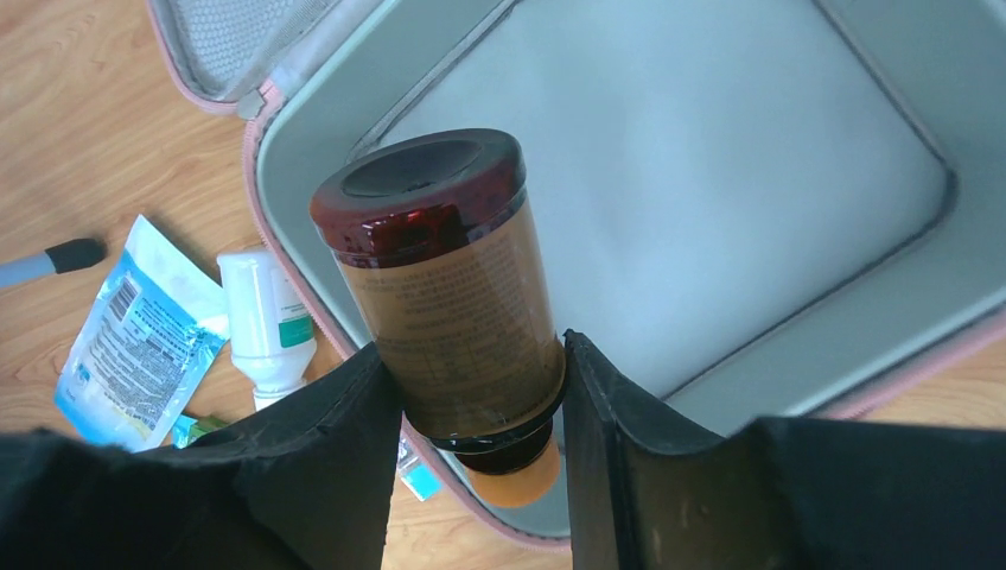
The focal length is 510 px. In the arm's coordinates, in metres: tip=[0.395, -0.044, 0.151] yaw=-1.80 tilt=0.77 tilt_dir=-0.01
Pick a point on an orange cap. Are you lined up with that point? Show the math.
Orange cap: pixel (511, 489)
Spot straight below the gripper: (477, 343)
Error right in the picture ≈ 0.014 m
Error up in the picture ≈ -0.036 m
Picture right, in the arm's axes = (cos(yaw), sin(yaw)) = (cos(-1.80), sin(-1.80)) = (-0.227, -0.974)
Picture up, in the arm's axes = (-sin(yaw), cos(yaw)) = (0.974, -0.227)
Move = error right * picture right + error up * picture up = 0.014 * (-0.227, -0.974) + (-0.036) * (0.974, -0.227) = (-0.038, -0.005) m
Goal = tip + move = (0.395, -0.044) + (-0.038, -0.005) = (0.357, -0.049) m
Distance to move = sqrt((-0.038)^2 + (-0.005)^2) = 0.038 m
Lined up (within 0.02 m)? 0.038 >= 0.02, so no
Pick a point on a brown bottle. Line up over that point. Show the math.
Brown bottle: pixel (420, 213)
Spot straight below the gripper: (477, 343)
Error right in the picture ≈ 0.004 m
Error up in the picture ≈ 0.038 m
Picture right, in the arm's axes = (cos(yaw), sin(yaw)) = (cos(-1.80), sin(-1.80)) = (-0.227, -0.974)
Picture up, in the arm's axes = (-sin(yaw), cos(yaw)) = (0.974, -0.227)
Move = error right * picture right + error up * picture up = 0.004 * (-0.227, -0.974) + 0.038 * (0.974, -0.227) = (0.036, -0.013) m
Goal = tip + move = (0.395, -0.044) + (0.036, -0.013) = (0.431, -0.057) m
Distance to move = sqrt(0.036^2 + (-0.013)^2) = 0.038 m
Lined up already (within 0.02 m)? 0.038 >= 0.02, so no
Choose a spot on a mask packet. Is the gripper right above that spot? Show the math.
Mask packet: pixel (156, 333)
Spot straight below the gripper: (477, 343)
Error right in the picture ≈ -0.246 m
Error up in the picture ≈ -0.034 m
Picture right, in the arm's axes = (cos(yaw), sin(yaw)) = (cos(-1.80), sin(-1.80)) = (-0.227, -0.974)
Picture up, in the arm's axes = (-sin(yaw), cos(yaw)) = (0.974, -0.227)
Move = error right * picture right + error up * picture up = -0.246 * (-0.227, -0.974) + (-0.034) * (0.974, -0.227) = (0.023, 0.247) m
Goal = tip + move = (0.395, -0.044) + (0.023, 0.247) = (0.418, 0.203) m
Distance to move = sqrt(0.023^2 + 0.247^2) = 0.248 m
Lined up (within 0.02 m)? 0.248 >= 0.02, so no
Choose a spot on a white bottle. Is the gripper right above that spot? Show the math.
White bottle: pixel (274, 344)
Spot straight below the gripper: (477, 343)
Error right in the picture ≈ -0.140 m
Error up in the picture ≈ -0.031 m
Picture right, in the arm's axes = (cos(yaw), sin(yaw)) = (cos(-1.80), sin(-1.80)) = (-0.227, -0.974)
Picture up, in the arm's axes = (-sin(yaw), cos(yaw)) = (0.974, -0.227)
Move = error right * picture right + error up * picture up = -0.140 * (-0.227, -0.974) + (-0.031) * (0.974, -0.227) = (0.002, 0.143) m
Goal = tip + move = (0.395, -0.044) + (0.002, 0.143) = (0.397, 0.099) m
Distance to move = sqrt(0.002^2 + 0.143^2) = 0.143 m
Lined up (within 0.02 m)? 0.143 >= 0.02, so no
